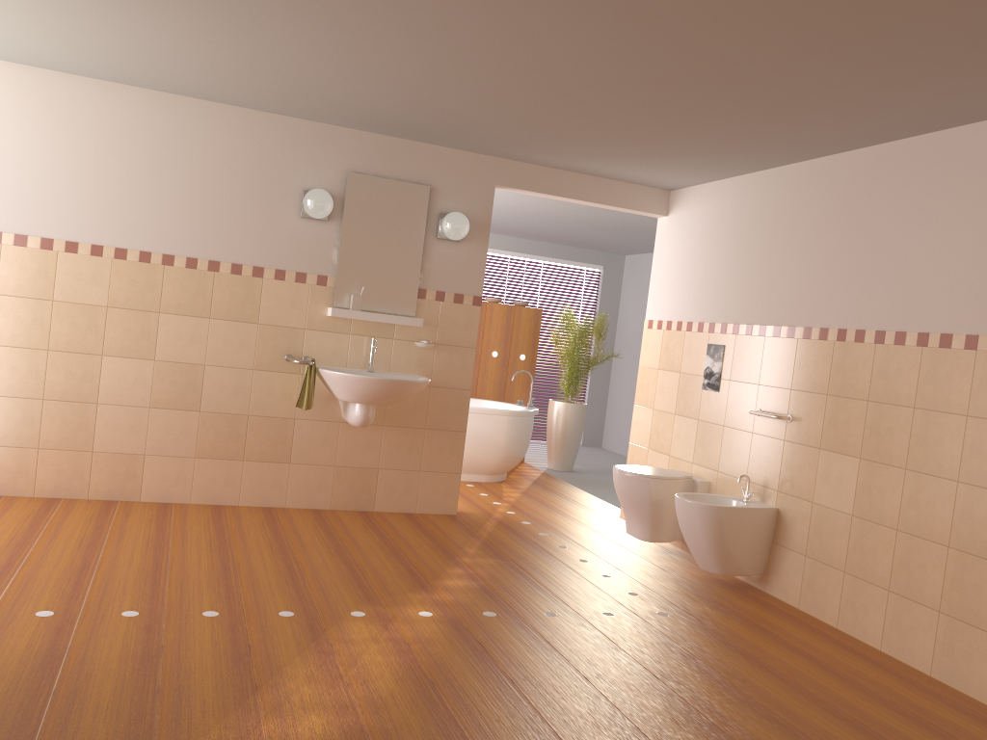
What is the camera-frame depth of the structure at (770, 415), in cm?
452.1
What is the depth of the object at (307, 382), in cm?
489.2
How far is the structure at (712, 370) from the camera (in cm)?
509.2
